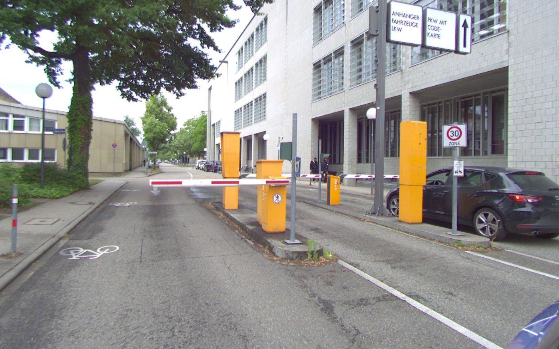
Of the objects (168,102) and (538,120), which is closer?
(538,120)

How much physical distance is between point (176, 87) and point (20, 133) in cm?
1900

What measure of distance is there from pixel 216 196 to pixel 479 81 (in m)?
11.9

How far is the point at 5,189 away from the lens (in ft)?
27.9

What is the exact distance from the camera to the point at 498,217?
7.20 m

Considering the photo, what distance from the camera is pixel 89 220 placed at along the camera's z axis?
8.27 meters

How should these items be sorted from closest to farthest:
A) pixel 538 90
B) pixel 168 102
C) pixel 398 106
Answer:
pixel 538 90 < pixel 398 106 < pixel 168 102

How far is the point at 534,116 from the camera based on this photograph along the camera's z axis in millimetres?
11947

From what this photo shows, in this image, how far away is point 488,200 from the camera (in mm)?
7354

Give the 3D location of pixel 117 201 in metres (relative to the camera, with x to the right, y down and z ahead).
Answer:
(-5.64, 0.91, 11.82)

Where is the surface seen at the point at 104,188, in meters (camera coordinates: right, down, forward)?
(-8.61, 0.64, 16.68)

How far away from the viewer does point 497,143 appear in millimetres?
16522

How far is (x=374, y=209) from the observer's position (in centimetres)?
930

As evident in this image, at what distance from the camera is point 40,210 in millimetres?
8785

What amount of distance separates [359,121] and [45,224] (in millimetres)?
22943

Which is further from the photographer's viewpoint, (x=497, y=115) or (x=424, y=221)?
(x=497, y=115)

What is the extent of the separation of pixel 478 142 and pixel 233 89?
40.5 meters

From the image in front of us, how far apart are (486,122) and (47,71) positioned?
22.0 m

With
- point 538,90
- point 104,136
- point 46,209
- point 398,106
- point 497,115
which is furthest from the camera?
point 104,136

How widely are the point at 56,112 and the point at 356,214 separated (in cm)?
3066

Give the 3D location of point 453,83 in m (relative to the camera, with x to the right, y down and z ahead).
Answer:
(7.42, -3.79, 15.53)

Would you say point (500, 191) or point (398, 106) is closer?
point (500, 191)

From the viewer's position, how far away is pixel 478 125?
17413 mm
